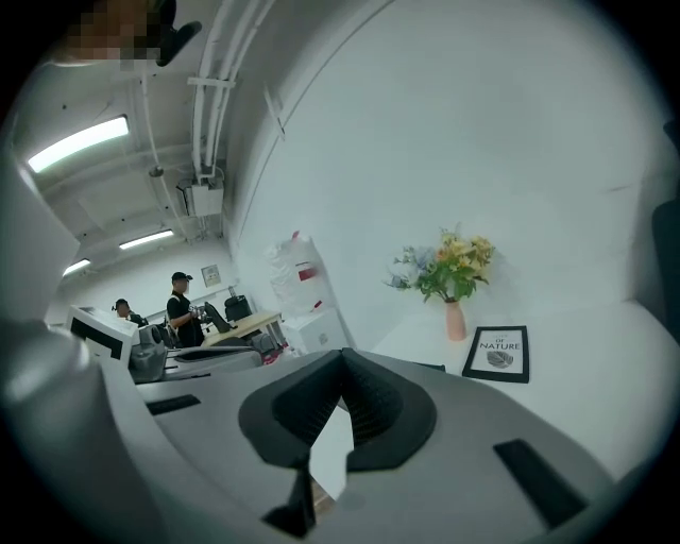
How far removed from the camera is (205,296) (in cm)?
362.5

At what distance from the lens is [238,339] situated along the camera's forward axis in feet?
4.122

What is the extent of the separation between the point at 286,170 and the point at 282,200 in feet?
0.764

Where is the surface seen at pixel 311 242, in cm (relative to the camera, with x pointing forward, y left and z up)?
(100.9, 18.6, 17.0)

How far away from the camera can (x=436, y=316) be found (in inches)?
21.57

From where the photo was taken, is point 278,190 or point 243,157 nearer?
point 278,190

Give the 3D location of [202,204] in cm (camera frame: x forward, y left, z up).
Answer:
(216.9, 240.8, 112.7)

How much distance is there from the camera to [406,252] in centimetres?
50.6

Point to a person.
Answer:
[182, 309]

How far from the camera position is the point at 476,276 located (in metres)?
0.353

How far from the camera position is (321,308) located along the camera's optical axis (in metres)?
0.986

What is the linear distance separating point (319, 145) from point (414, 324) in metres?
0.986

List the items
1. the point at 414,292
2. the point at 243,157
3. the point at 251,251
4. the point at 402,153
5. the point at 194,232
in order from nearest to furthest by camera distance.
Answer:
the point at 402,153 → the point at 414,292 → the point at 243,157 → the point at 251,251 → the point at 194,232

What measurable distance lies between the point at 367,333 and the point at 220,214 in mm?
4274

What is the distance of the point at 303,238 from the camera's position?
1.042 m

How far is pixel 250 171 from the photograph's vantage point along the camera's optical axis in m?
1.548

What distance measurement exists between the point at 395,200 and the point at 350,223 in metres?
0.251

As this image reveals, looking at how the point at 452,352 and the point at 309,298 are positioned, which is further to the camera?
the point at 309,298
